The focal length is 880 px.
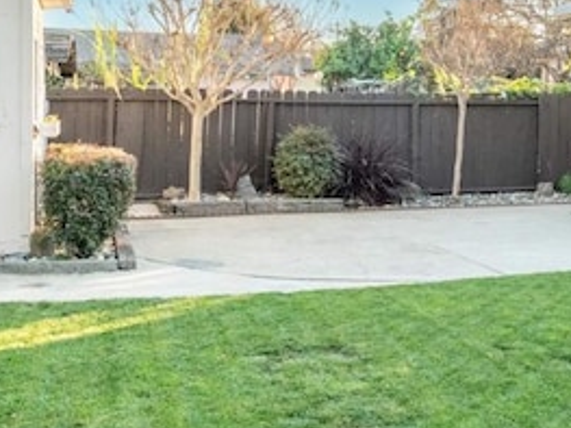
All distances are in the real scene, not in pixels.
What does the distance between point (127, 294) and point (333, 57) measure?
25.1 m

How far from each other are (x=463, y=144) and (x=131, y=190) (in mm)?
7909

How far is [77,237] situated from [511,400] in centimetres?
572

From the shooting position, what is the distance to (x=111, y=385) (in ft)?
16.2

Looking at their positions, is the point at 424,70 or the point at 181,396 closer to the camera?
the point at 181,396

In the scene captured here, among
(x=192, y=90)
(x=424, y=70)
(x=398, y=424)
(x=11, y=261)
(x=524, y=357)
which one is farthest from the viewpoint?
(x=424, y=70)

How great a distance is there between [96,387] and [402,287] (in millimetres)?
3267

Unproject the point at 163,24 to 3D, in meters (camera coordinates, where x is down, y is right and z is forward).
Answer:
(-2.96, -1.88, 13.97)

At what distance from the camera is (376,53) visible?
3227cm

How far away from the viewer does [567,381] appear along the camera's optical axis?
185 inches

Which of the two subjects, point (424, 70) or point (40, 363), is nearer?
point (40, 363)

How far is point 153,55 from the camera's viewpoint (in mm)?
14369

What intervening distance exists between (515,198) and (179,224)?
609cm

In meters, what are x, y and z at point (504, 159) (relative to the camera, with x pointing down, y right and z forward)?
(-0.99, 4.03, 15.93)

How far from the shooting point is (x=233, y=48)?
14.0 metres

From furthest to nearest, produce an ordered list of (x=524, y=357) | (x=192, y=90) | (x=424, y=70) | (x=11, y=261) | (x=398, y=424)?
1. (x=424, y=70)
2. (x=192, y=90)
3. (x=11, y=261)
4. (x=524, y=357)
5. (x=398, y=424)

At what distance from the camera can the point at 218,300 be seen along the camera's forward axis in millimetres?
7161

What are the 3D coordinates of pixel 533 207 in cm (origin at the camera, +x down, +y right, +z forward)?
(-9, 407, 1425)

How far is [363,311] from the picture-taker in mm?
6558

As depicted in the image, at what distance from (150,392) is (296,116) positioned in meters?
10.7

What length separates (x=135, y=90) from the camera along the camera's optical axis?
48.8 feet

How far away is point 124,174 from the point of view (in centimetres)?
925

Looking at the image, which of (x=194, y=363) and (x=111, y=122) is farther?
(x=111, y=122)
